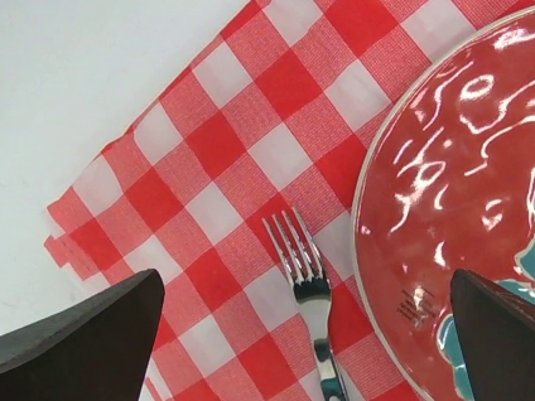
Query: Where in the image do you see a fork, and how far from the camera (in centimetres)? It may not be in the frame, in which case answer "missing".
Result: 318,356, 29 centimetres
